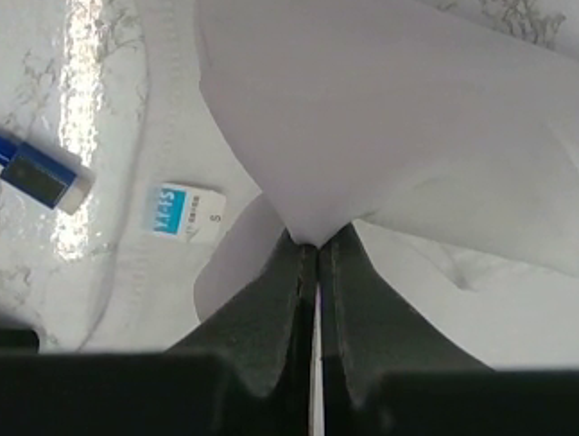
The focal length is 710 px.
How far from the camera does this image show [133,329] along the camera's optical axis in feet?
1.018

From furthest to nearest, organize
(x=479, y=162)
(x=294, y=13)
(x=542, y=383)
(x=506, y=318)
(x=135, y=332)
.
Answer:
1. (x=506, y=318)
2. (x=135, y=332)
3. (x=479, y=162)
4. (x=294, y=13)
5. (x=542, y=383)

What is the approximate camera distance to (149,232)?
0.290m

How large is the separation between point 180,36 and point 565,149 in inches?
6.29

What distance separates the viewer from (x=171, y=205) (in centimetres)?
28.6

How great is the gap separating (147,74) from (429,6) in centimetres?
10.8

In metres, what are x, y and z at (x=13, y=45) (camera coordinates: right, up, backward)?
(-0.099, 0.062, -0.251)

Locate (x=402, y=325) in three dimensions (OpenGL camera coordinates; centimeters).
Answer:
(1.4, -1.3, -8.8)

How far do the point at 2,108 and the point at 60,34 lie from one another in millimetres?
36

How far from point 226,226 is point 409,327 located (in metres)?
0.209

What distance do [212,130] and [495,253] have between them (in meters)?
0.134

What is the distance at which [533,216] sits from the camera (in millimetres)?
294

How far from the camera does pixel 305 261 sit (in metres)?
0.115

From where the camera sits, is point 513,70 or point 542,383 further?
point 513,70

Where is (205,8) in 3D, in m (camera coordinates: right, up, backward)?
(-0.030, 0.076, -0.249)

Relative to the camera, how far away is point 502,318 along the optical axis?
1.088 feet

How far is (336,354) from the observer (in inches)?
3.16

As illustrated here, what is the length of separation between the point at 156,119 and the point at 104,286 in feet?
0.251

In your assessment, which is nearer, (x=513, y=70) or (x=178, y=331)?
(x=513, y=70)

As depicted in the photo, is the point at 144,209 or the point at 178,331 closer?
the point at 144,209

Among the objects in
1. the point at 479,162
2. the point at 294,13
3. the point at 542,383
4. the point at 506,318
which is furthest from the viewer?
the point at 506,318

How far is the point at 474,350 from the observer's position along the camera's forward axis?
1.109 ft

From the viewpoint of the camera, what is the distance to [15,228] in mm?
283
